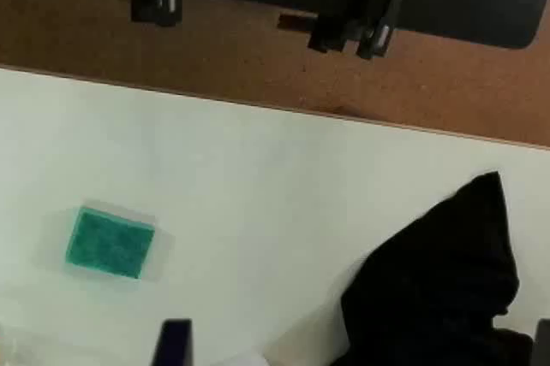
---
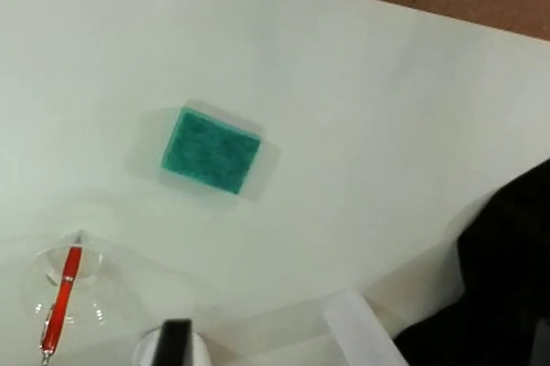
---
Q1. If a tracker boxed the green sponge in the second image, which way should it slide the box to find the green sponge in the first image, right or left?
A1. Left.

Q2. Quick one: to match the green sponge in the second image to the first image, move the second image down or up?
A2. Down.

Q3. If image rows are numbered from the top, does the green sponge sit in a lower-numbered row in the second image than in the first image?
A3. Yes.

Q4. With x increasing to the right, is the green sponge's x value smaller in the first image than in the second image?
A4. Yes.

